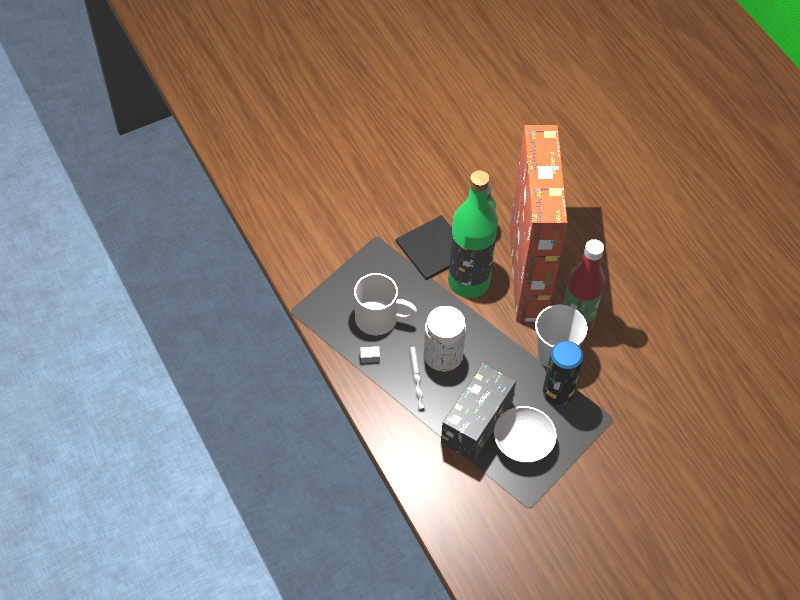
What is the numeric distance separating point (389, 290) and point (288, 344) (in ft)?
2.57

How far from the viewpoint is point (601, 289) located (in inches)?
88.42

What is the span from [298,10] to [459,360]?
90.1cm

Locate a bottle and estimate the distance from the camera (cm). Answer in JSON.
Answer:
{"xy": [473, 241], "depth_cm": 224.2}

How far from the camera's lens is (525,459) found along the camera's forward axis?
2207mm

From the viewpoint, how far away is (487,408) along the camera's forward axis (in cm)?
218.3

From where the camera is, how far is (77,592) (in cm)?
274.8

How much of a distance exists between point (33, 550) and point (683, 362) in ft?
4.62

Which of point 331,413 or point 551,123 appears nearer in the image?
point 551,123

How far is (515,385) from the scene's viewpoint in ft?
7.29

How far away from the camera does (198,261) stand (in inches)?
125.69

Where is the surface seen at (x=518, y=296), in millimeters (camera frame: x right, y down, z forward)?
(206, -6, 2325)

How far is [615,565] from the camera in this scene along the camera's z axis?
2124 millimetres

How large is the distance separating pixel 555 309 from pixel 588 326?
0.09 metres

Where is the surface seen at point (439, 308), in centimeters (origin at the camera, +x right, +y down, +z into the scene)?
(6.6, 1.4, 223.9)

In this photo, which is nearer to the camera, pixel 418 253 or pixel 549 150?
pixel 549 150

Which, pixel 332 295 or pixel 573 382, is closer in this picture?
pixel 573 382

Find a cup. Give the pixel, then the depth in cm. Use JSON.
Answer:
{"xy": [558, 329], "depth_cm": 231.9}

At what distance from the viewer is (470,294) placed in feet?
7.81
